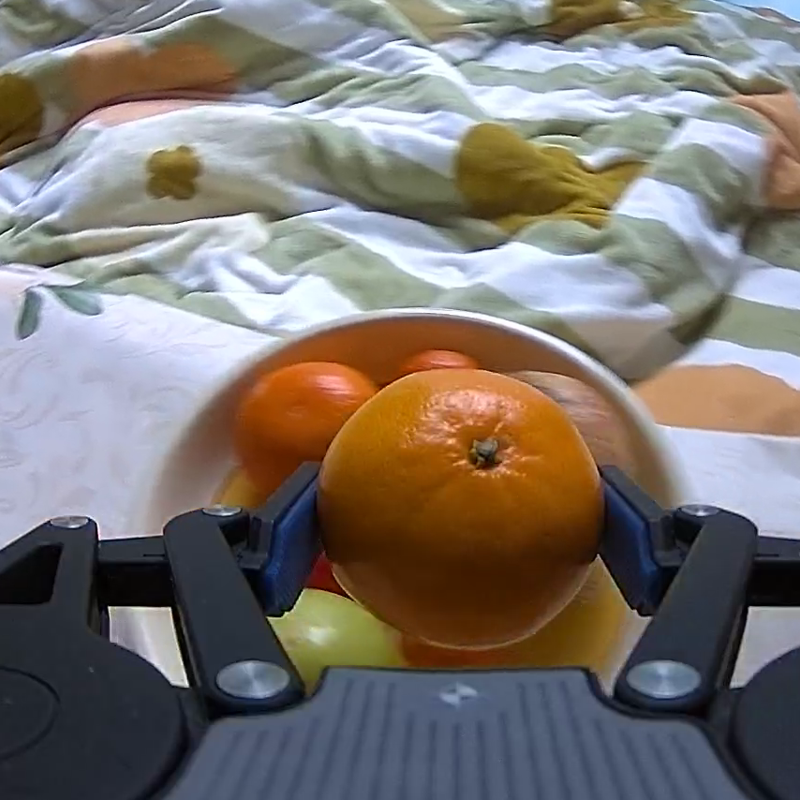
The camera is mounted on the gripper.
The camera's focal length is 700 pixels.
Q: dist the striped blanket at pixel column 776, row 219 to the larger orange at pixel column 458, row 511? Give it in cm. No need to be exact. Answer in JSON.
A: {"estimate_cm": 65}
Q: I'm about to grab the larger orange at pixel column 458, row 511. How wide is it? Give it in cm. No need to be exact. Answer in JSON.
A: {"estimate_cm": 5}
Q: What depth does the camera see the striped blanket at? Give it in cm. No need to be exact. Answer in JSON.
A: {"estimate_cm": 66}
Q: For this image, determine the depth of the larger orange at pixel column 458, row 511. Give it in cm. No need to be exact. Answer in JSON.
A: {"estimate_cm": 11}
